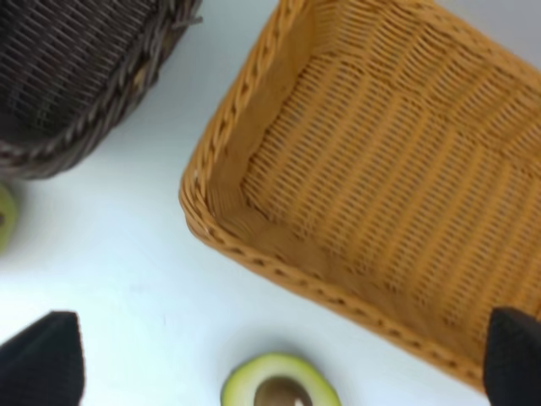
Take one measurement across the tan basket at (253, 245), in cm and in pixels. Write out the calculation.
Physical span ≈ 19.1 cm
Edges: (328, 307), (475, 30)
Span in the image = √((475 - 328)² + (307 - 30)²) = 314 px
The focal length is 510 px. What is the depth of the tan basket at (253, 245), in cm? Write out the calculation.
Distance from the camera = focal length · physical span / span in the image = 510 · 19.1 / 314 = 31.0 cm
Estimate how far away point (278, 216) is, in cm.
34.0
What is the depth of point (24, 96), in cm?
33.5
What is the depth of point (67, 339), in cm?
10.7
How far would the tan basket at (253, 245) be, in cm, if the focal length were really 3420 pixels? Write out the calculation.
Distance from the camera = focal length · physical span / span in the image = 3420 · 19.1 / 314 = 208.0 cm
